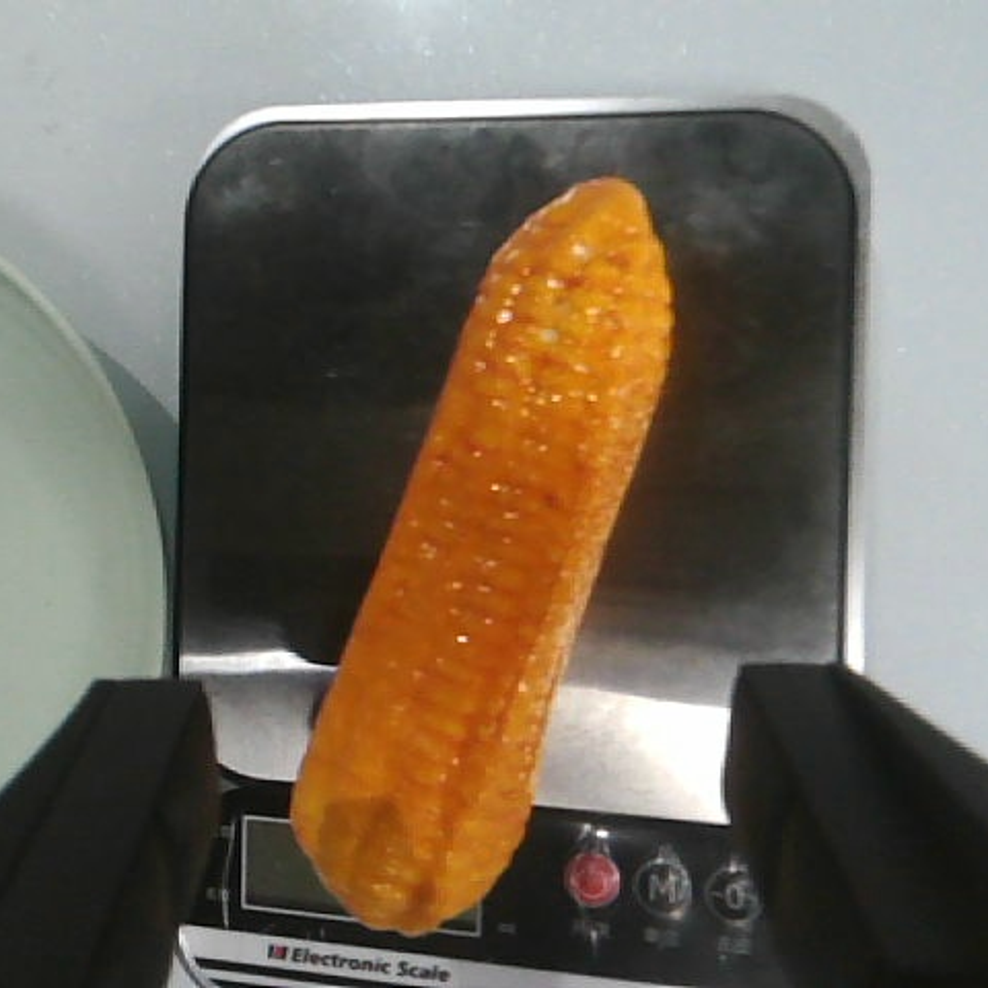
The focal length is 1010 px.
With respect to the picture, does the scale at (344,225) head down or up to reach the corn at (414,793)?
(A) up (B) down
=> B
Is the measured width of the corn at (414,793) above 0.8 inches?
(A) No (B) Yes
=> B
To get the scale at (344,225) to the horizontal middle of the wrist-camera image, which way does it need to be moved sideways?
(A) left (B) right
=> B
